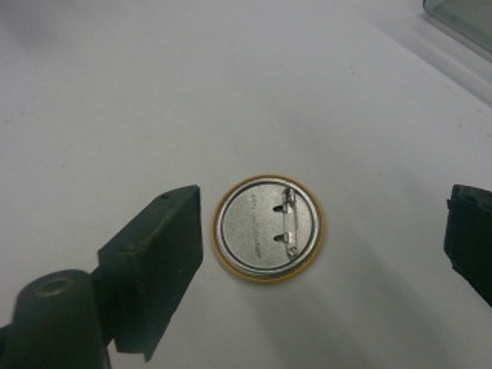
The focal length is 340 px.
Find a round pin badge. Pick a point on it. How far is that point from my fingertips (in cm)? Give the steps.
Where the fingertips would meet: at (319, 203), depth ≈ 11.2 cm
Round pin badge: at (269, 228), depth ≈ 13.2 cm
Ahead = object depth - fingertip depth = 13.2 - 11.2 = 2.0 cm
Right of the fingertips ≈ -1.8 cm
Down from the fingertips ≈ 1.1 cm
Distance = √(ahead² + right² + down²) = √(2.0² + (-1.8)² + 1.1²) = 2.9 cm
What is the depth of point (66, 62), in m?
0.177
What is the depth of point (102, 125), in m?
0.158
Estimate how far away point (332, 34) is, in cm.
18.2
